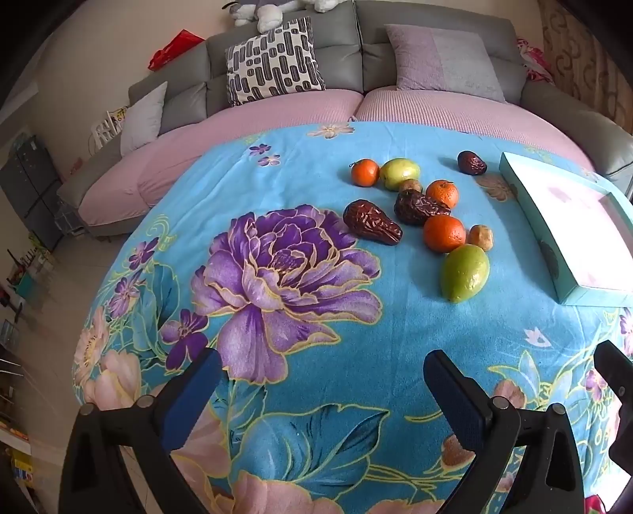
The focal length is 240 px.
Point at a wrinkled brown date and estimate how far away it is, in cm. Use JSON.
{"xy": [366, 218], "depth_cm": 20.0}
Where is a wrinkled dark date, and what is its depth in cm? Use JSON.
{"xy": [414, 207], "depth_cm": 20.4}
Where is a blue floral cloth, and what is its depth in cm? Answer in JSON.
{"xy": [321, 416], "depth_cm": 13.4}
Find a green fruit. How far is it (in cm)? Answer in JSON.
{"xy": [467, 265], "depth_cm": 15.4}
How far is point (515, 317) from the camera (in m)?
0.145
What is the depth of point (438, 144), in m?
0.320
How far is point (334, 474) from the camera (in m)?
0.109
